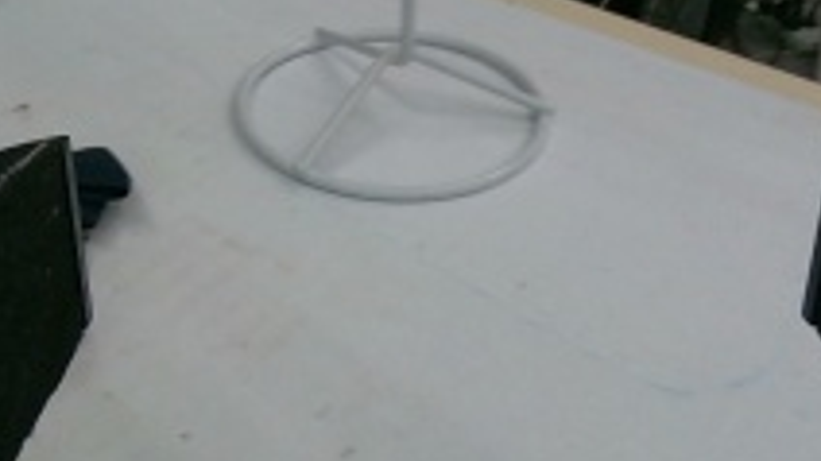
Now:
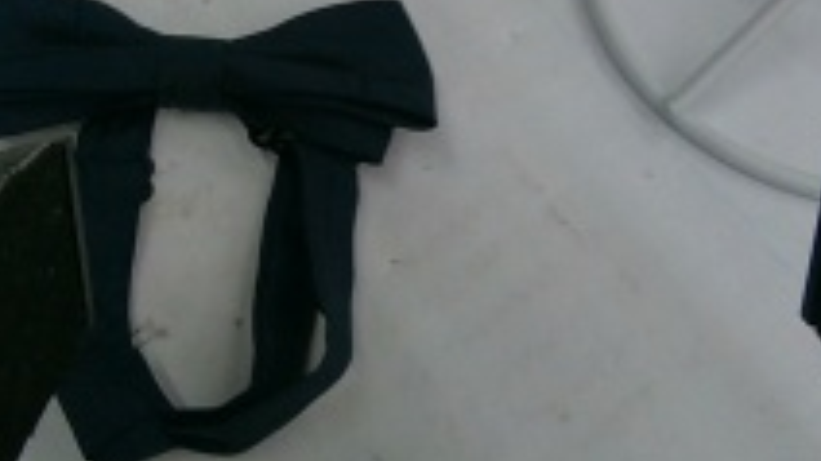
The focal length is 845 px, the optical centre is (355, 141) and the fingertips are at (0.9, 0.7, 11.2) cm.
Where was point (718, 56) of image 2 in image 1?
[319, 135]
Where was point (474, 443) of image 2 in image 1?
[180, 372]
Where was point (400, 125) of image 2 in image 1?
[108, 199]
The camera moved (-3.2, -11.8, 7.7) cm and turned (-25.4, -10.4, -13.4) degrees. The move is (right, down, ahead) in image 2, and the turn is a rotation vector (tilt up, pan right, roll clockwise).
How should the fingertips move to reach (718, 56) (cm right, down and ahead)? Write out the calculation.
Match in image 1: (319, 135)
Lens distortion: small
Corrected for the turn = (319, 135) rotated by (25.4, 10.4, 13.4) degrees = (530, -257)
Disparity in y = -257 - 56 = -313 px
Pixels from centre = -257 - 141 = -398 px
Depth = (focal length * move down - pixels from centre * move ahead) / disparity = (845 * (-11.8) - (-398) * 7.7) / (-313) = (-9971 - (-3064.6)) / (-313) = -6906.4 / (-313) = 22.1 cm
Right of the camera = (x - centre x) * depth / focal length = (718 - 355) * 22.1 / 845 = 9.5 cm
Down from the camera = (y - centre y) * depth / focal length = (56 - 141) * 22.1 / 845 = -2.2 cm
Offset = (right, down, depth) - fingertips = (9.5, -2.2, 22.1) - (0.9, 0.7, 11.2) = (8.6, -2.9, 10.9) cm
Would the fingertips close on that exact spot? no
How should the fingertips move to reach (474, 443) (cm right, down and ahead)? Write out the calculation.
Match in image 1: (180, 372)
Lens distortion: small
Corrected for the turn = (180, 372) rotated by (25.4, 10.4, 13.4) degrees = (335, -36)
Disparity in y = -36 - 443 = -479 px
Pixels from centre = -36 - 141 = -177 px
Depth = (focal length * move down - pixels from centre * move ahead) / disparity = (845 * (-11.8) - (-177) * 7.7) / (-479) = (-9971 - (-1362.9)) / (-479) = -8608.1 / (-479) = 18.0 cm
Right of the camera = (x - centre x) * depth / focal length = (474 - 355) * 18.0 / 845 = 2.5 cm
Down from the camera = (y - centre y) * depth / focal length = (443 - 141) * 18.0 / 845 = 6.4 cm
Offset = (right, down, depth) - fingertips = (2.5, 6.4, 18.0) - (0.9, 0.7, 11.2) = (1.6, 5.7, 6.8) cm
Would the fingertips close on that exact spot? no
